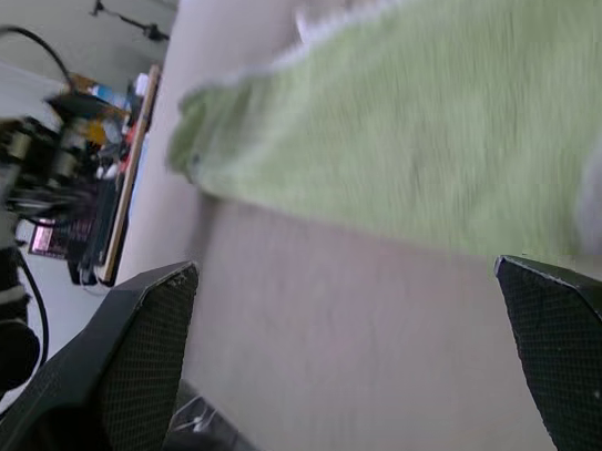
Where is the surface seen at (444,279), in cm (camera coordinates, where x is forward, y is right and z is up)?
(15.0, 4.9, -1.9)

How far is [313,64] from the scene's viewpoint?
0.243 meters

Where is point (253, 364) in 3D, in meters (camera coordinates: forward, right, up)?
(0.268, -0.029, -0.085)

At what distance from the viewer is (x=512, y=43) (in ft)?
0.443

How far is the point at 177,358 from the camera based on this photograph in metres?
0.085

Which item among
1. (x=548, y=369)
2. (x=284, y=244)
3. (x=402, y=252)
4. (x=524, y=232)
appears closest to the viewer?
(x=548, y=369)

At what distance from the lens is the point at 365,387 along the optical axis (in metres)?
0.181

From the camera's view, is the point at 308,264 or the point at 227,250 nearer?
the point at 308,264

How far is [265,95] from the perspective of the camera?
291 millimetres

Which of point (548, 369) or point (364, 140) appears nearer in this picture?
point (548, 369)

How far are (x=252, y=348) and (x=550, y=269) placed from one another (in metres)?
0.215

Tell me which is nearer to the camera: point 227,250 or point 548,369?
point 548,369

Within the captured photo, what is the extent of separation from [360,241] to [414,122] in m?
0.055

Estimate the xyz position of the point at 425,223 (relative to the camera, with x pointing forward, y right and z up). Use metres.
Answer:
(0.159, 0.045, 0.001)

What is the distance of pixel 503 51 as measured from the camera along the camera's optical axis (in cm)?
13.7

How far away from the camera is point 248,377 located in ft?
0.889

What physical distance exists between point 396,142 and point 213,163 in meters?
0.200

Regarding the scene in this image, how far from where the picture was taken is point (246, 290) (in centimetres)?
28.9

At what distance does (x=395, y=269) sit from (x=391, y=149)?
0.049 meters

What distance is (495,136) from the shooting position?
13.3 centimetres

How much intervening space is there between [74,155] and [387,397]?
0.288m

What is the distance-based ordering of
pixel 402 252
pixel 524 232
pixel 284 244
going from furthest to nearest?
1. pixel 284 244
2. pixel 402 252
3. pixel 524 232

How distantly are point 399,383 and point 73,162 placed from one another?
0.945ft
